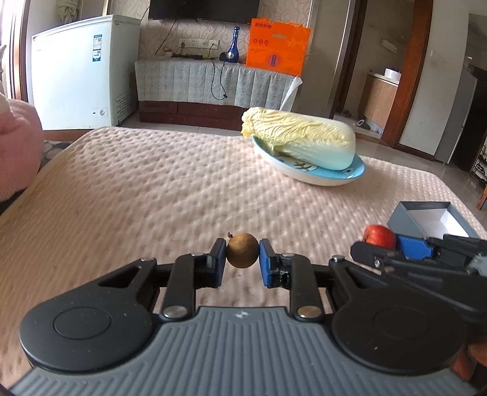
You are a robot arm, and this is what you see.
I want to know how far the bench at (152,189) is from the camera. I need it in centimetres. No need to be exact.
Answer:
27 centimetres from the camera.
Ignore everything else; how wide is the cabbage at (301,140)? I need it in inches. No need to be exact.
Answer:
Something like 3 inches.
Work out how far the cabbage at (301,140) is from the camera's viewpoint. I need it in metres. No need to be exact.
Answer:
0.34 metres from the camera.
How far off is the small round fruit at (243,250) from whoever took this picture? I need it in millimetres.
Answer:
That's 130 millimetres.
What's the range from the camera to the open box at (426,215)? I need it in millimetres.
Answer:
Estimated at 283 millimetres.
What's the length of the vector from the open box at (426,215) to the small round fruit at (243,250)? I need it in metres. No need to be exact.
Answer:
About 0.34 metres apart.
